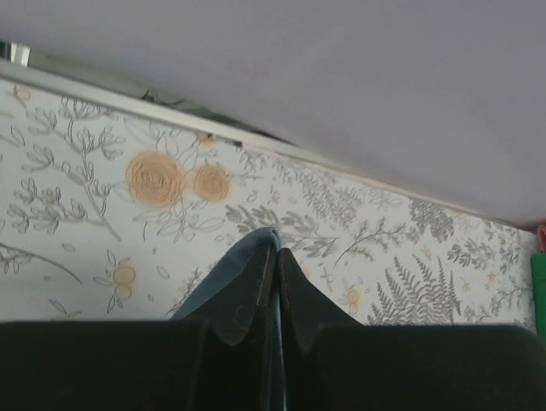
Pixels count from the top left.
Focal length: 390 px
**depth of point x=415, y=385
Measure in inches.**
Approximately 1.2 in

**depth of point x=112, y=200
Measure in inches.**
Approximately 9.6 in

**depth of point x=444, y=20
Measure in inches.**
Approximately 8.0 in

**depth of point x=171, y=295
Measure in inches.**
Approximately 9.9 in

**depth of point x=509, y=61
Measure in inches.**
Approximately 9.1 in

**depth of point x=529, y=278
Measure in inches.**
Approximately 21.0 in

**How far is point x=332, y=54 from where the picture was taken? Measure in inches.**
Approximately 9.4 in

